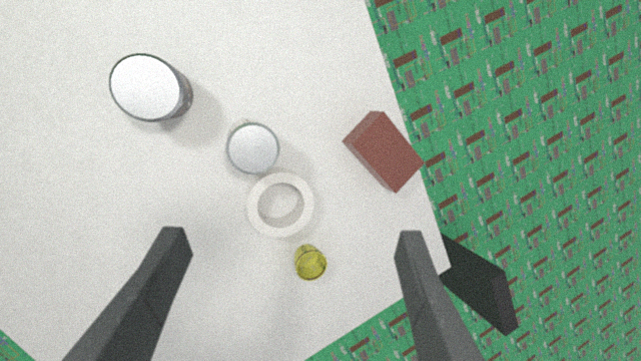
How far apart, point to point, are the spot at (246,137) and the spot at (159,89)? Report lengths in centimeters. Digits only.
11
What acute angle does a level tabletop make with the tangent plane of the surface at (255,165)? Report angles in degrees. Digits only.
1
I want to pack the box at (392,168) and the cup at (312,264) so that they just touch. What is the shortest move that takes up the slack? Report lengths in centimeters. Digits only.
17
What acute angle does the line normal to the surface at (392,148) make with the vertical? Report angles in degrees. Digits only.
0
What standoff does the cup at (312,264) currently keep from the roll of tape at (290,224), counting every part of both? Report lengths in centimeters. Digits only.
5
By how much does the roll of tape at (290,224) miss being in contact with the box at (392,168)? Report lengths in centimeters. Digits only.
10
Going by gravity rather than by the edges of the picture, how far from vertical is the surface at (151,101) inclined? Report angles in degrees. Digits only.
90
